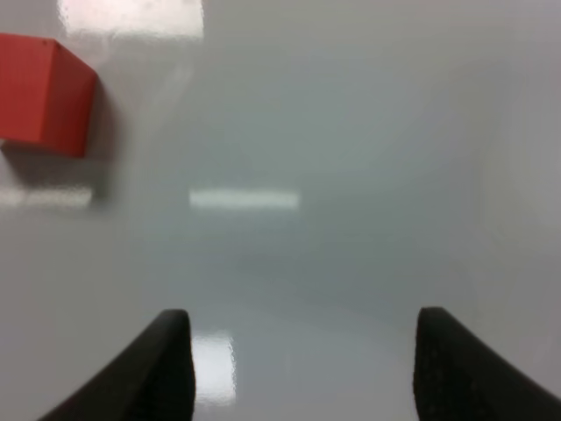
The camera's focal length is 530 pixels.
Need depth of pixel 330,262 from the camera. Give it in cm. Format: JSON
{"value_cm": 73.6}
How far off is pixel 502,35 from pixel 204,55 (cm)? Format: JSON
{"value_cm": 42.2}
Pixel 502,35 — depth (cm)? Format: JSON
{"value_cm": 75.8}
